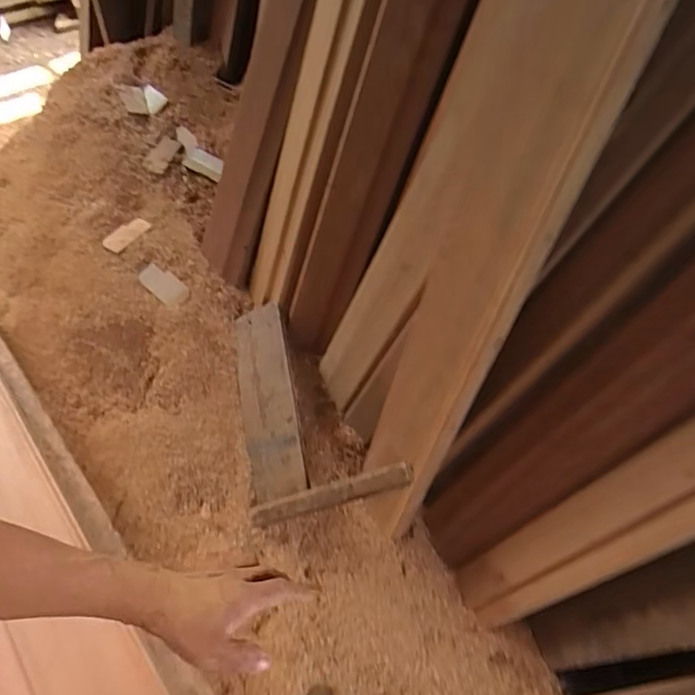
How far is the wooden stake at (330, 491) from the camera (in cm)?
86.2
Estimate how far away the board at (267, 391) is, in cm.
100.8
